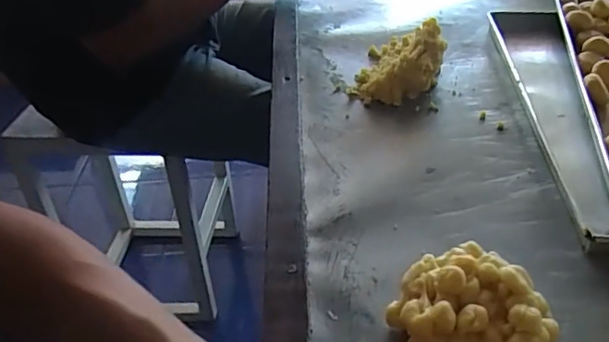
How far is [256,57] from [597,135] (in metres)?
0.663

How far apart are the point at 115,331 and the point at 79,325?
0.029 metres

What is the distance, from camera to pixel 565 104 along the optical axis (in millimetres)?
661

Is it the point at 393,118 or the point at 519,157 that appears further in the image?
the point at 393,118

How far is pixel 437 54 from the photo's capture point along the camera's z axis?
0.693 meters

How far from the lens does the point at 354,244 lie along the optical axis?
1.710 feet

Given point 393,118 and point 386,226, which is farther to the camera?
point 393,118

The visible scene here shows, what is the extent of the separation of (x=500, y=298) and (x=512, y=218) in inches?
5.48

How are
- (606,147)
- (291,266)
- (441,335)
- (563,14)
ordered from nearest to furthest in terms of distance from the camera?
1. (441,335)
2. (291,266)
3. (606,147)
4. (563,14)

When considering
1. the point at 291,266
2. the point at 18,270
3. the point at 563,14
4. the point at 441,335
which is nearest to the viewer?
the point at 18,270

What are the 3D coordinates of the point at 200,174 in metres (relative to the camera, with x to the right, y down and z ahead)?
(-0.245, 0.006, 1.398)

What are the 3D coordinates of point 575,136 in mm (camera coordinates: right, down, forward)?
(319, -40, 619)

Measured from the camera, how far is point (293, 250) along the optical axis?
50.2 centimetres

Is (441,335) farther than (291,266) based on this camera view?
No

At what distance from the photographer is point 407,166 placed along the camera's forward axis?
59.6 cm

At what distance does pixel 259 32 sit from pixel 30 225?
2.615 ft

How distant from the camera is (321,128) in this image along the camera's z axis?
0.668m

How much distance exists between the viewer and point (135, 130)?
1.015 meters

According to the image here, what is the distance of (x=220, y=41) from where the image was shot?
1.063m

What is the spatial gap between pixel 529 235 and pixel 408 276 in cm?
15.5

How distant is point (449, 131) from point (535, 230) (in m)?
0.172

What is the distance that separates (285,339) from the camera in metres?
0.443

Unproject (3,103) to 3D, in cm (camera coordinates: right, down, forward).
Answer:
(-109.2, -25.3, 222.4)
